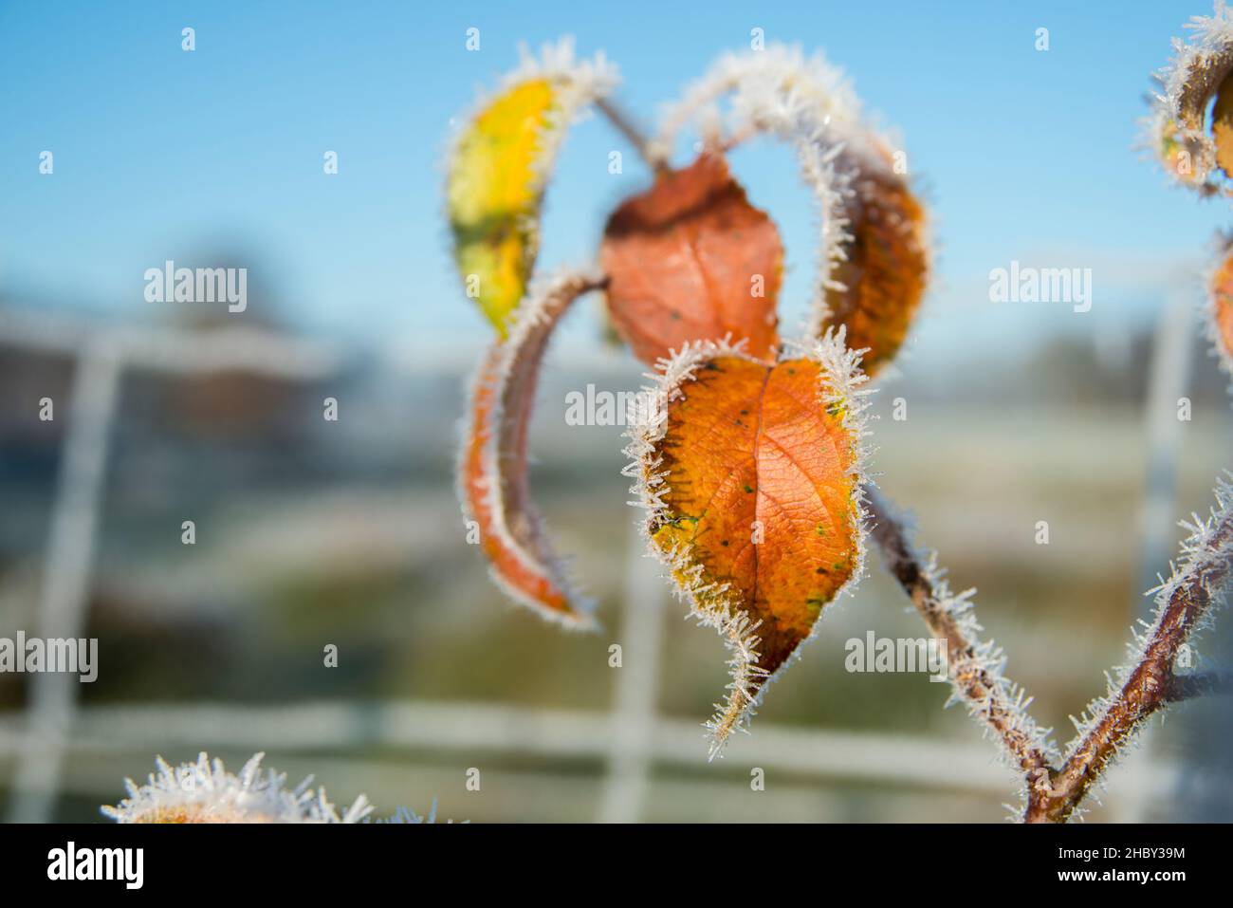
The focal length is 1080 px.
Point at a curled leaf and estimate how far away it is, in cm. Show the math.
Location: (756, 497)
Edge pixels: (715, 749), (756, 361)
Size in the image = sqrt((756 - 715)**2 + (749 - 361)**2) = 390 px
Real size ~ 4.5 cm
Distance from the camera = focal length * real size / size in the image = 1080 * 4.5 / 390 = 12.5 cm
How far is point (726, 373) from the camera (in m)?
0.129
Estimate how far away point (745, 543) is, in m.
0.125
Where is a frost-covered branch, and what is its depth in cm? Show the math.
Location: (965, 648)
Edge pixels: (871, 490), (1046, 784)
Size in the image = sqrt((1046 - 871)**2 + (784 - 490)**2) = 342 px
Real size ~ 4.6 cm
Distance from the camera = focal length * real size / size in the image = 1080 * 4.6 / 342 = 14.5 cm
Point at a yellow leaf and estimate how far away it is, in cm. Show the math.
Location: (501, 197)
Edge pixels: (488, 319), (516, 86)
Size in the image = sqrt((516 - 488)**2 + (319 - 86)**2) = 235 px
Real size ~ 3.4 cm
Distance from the camera = focal length * real size / size in the image = 1080 * 3.4 / 235 = 15.6 cm
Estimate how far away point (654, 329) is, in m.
0.160
